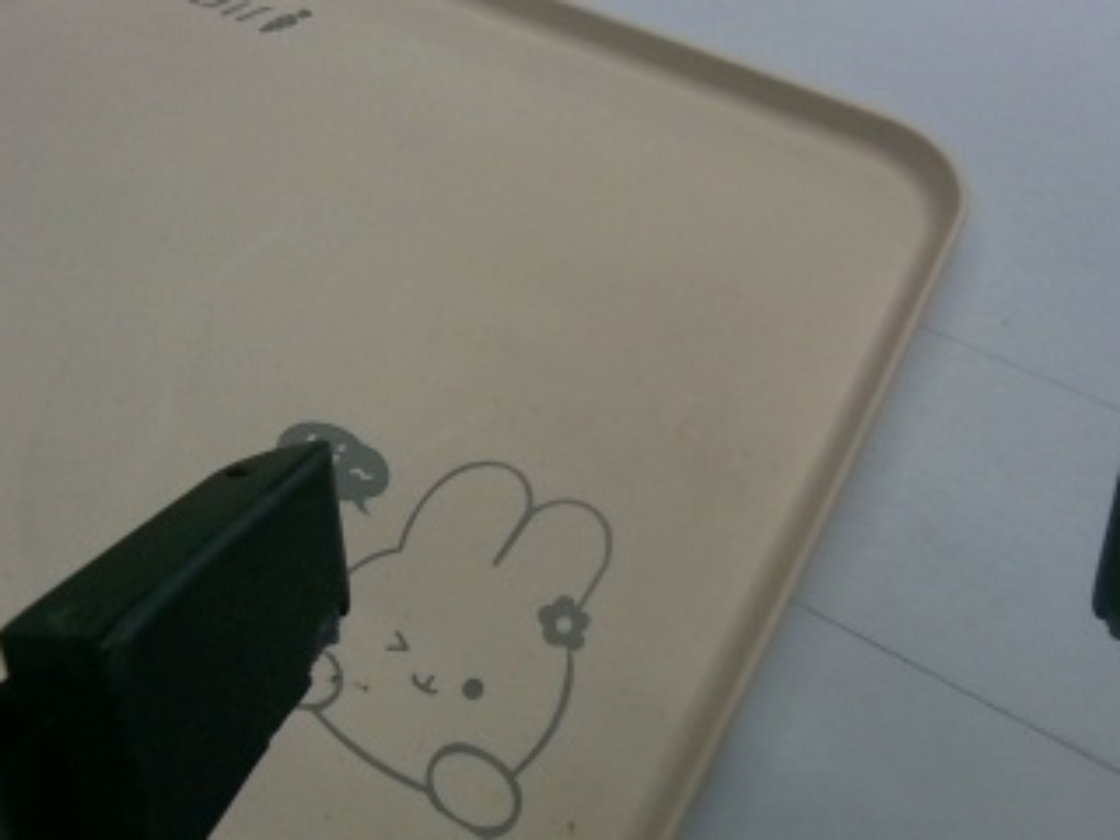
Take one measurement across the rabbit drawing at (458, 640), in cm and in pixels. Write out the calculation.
Real size: about 7.1 cm
Edges: (398, 778), (529, 480)
Apparent size = sqrt((529 - 398)^2 + (778 - 480)^2) = 326 px
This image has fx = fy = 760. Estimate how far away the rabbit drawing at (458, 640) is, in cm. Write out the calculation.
Depth = focal length * real size / apparent size = 760 * 7.1 / 326 = 16.6 cm
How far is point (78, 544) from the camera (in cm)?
18.1
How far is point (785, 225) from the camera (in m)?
0.231
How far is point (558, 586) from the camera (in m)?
0.178
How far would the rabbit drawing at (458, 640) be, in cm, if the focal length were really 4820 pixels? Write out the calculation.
Depth = focal length * real size / apparent size = 4820 * 7.1 / 326 = 105.0 cm
